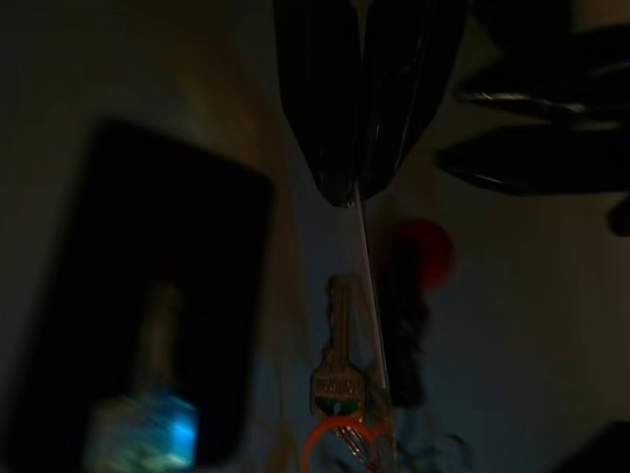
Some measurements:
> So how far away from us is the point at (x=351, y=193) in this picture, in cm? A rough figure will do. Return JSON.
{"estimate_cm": 9}
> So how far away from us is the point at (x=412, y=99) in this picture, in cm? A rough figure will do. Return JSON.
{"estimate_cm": 7}
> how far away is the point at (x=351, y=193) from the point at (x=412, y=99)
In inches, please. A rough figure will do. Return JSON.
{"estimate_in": 1}
